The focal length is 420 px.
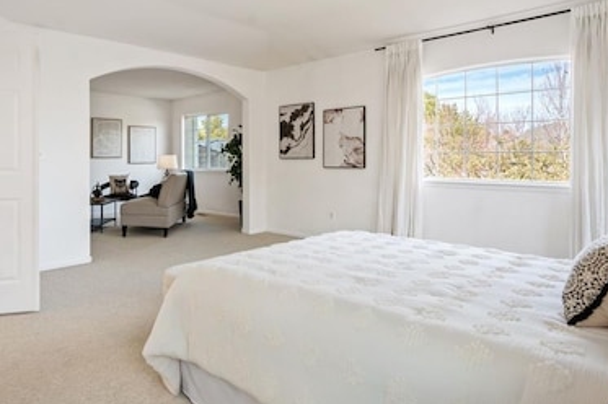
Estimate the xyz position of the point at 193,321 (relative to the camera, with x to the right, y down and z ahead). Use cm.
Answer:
(-55, 57, 204)

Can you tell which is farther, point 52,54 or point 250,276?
point 52,54

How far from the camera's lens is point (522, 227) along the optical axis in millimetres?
4550

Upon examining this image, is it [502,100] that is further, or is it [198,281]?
[502,100]

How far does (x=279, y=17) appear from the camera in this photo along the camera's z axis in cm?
407

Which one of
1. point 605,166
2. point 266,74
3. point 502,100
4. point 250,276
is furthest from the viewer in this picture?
point 266,74

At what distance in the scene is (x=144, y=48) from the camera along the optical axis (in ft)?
15.6

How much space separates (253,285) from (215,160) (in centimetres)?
696

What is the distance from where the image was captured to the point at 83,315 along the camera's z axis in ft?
9.97

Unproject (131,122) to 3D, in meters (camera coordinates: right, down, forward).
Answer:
(-3.68, -1.67, 8.26)

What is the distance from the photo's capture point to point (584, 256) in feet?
5.78

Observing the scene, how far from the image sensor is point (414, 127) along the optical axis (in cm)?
495

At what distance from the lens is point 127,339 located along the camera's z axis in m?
2.69

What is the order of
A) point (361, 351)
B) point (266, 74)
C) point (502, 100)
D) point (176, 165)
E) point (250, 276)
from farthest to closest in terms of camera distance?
point (176, 165), point (266, 74), point (502, 100), point (250, 276), point (361, 351)

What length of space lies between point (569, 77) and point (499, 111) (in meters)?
0.65

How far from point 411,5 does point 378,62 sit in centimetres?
137

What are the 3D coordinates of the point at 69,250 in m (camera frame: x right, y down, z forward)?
(-2.63, 0.54, 4.38)

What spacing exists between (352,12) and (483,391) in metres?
3.61

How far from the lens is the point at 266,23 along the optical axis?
13.9 ft

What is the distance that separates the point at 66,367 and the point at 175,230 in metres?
4.33

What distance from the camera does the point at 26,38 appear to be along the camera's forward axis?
290cm

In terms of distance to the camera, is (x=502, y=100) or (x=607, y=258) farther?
(x=502, y=100)

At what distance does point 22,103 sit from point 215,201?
5.65 m
